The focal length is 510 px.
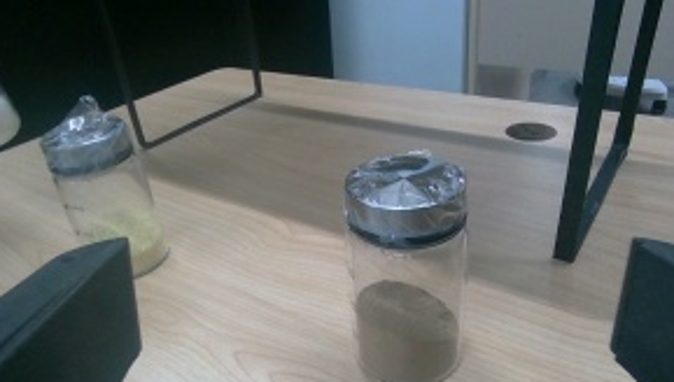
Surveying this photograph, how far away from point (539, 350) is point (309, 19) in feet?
5.69

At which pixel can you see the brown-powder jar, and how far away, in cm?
(404, 266), 23.2 cm

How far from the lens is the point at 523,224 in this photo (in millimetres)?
416

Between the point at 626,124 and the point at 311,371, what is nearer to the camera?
the point at 311,371

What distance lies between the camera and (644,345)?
0.08 m

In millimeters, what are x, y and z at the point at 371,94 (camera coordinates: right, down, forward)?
(51, -142, 763)

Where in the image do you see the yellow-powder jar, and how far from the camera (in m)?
(99, 185), 0.346 m

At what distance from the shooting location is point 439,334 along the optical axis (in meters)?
0.26

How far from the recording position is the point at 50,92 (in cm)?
126.1

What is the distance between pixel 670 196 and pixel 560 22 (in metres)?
1.34

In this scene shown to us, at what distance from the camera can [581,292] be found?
1.098ft

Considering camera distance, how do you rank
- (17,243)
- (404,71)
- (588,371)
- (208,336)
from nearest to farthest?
(588,371)
(208,336)
(17,243)
(404,71)

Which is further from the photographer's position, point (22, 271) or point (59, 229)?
point (59, 229)

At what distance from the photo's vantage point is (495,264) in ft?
1.22

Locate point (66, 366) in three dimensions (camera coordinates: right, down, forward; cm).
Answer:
(-3.9, 2.5, 7.1)

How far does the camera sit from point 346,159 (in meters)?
0.57

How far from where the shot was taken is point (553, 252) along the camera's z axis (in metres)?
0.37

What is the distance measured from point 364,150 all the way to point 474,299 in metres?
0.28

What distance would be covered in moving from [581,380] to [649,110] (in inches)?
83.07
